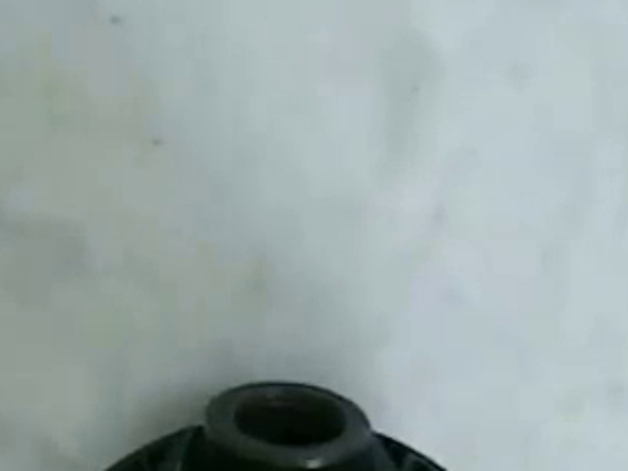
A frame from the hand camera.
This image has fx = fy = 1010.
The range from the camera to point [245, 416] is 4.8 inches.
The straight-line distance between point [433, 227] and point [413, 68] is 0.8 inches.
Relative to the camera, point [12, 351] sits at a depth of 4.9 inches.
In this image, the depth of point [151, 425] is roughly 5.1 inches.
Relative to the camera, point [492, 68] sits at a depth of 4.9 inches.
Point [433, 227] has a depth from the camera of 5.0 inches.
Point [339, 205] lies at roughly 5.0 inches from the camera.
From where the picture was taken, point [413, 68] is about 4.9 inches away.
